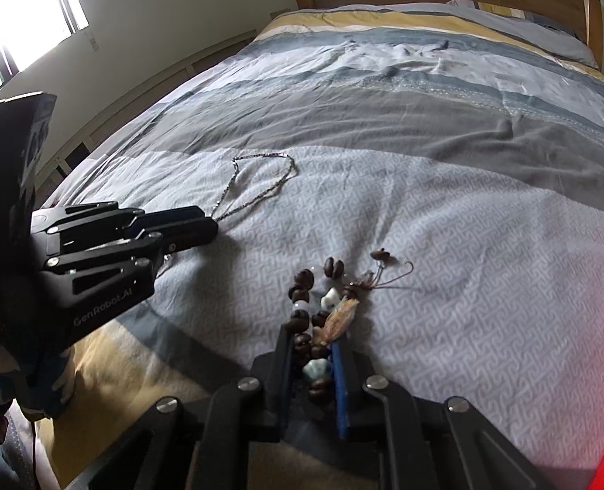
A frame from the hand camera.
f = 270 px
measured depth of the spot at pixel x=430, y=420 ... 6 cm.
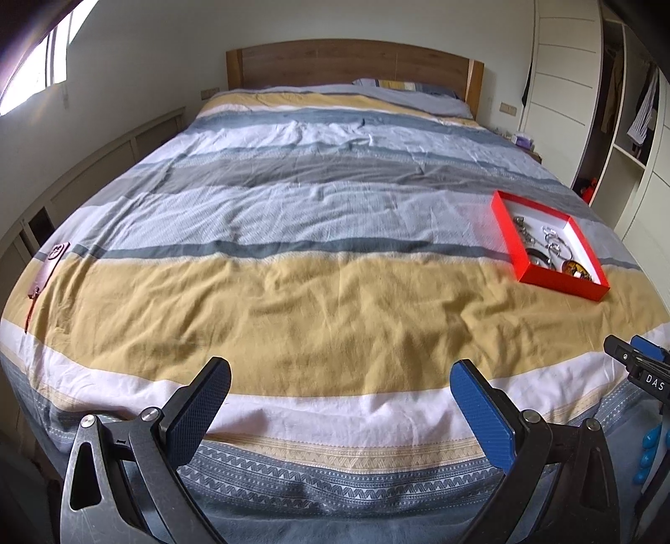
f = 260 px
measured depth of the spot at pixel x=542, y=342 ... 23 cm.
